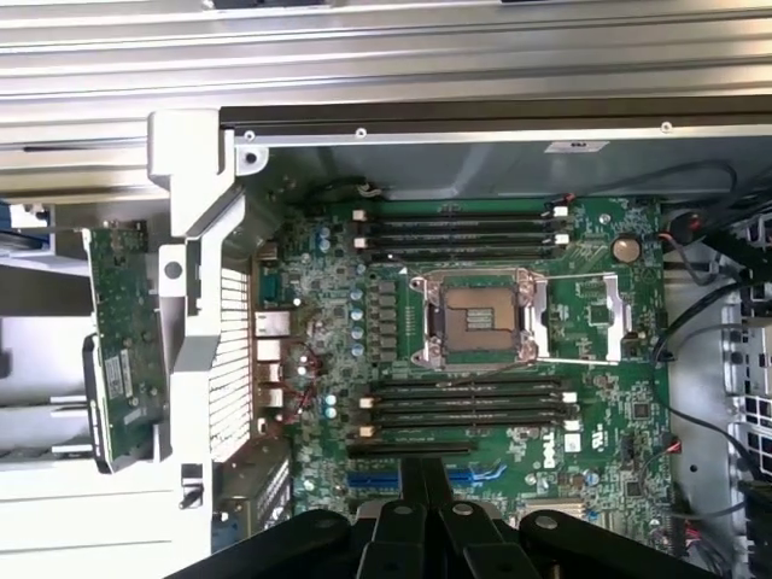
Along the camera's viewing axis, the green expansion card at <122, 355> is 31cm out.
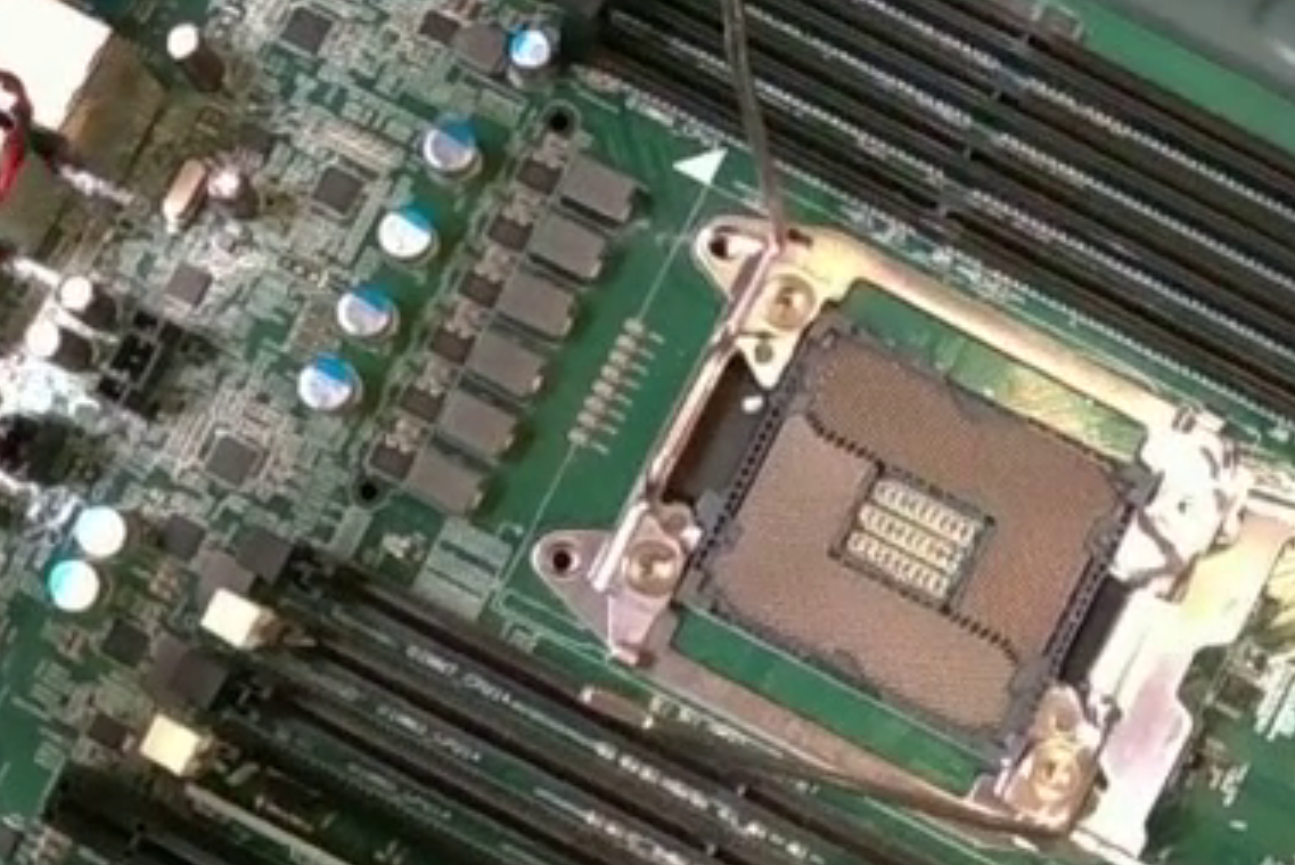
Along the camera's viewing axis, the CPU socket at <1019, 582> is 21cm out.
